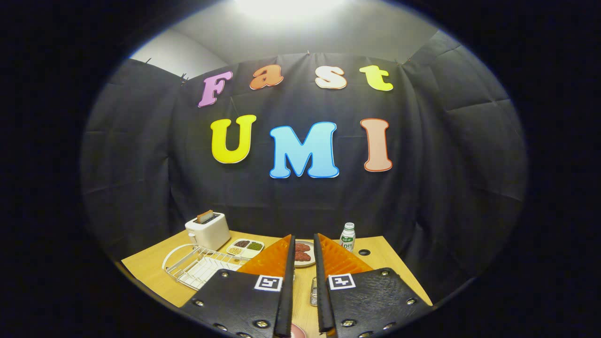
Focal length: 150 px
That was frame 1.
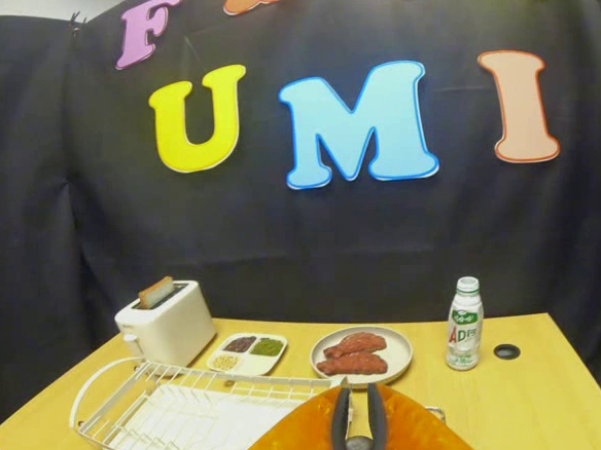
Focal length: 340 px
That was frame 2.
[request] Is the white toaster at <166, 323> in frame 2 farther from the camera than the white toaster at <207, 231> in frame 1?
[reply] yes
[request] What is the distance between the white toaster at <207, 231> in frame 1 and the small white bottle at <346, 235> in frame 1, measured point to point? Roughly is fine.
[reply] 21 inches
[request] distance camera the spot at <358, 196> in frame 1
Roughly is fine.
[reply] 27 inches
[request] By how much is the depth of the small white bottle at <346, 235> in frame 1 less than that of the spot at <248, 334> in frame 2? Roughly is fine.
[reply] 10 inches
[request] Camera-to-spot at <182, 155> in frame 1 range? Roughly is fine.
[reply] 30 inches
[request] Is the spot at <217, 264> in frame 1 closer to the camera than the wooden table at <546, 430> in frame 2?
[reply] no
